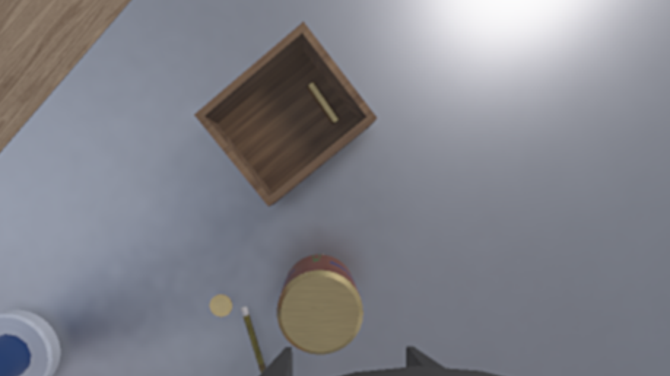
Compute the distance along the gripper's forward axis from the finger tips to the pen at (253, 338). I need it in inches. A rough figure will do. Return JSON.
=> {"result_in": 15}
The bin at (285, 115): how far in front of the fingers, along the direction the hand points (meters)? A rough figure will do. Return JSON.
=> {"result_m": 0.37}
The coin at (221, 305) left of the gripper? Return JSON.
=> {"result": true}
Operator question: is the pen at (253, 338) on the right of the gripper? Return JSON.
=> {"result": false}
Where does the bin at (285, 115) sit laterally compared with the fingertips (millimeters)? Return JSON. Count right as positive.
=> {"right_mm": -40}
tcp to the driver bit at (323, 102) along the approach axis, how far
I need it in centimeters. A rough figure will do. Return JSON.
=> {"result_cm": 36}
